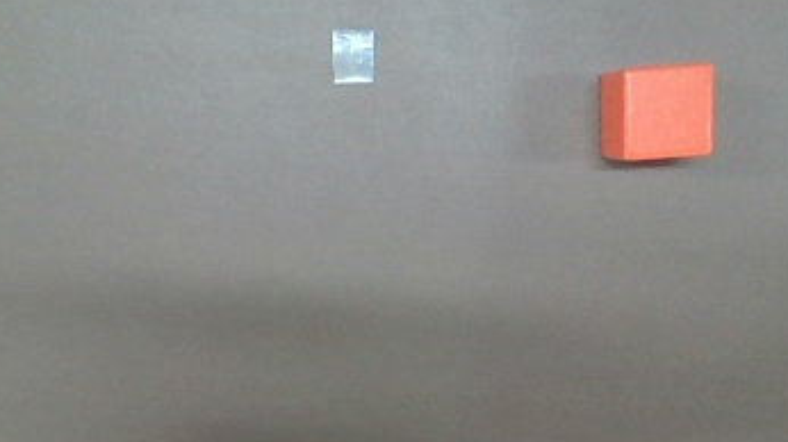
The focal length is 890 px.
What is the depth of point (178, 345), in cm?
55.5
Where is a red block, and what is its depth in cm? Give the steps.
Location: (657, 112)
Edge pixels: (602, 112), (711, 112)
Size in pixels = 711 − 602 = 109 px
Physical size ≈ 5.9 cm
Distance = focal length × physical size / size in pixels = 890 × 5.9 / 109 = 48.2 cm
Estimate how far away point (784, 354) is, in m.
0.557
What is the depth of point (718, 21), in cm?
51.2
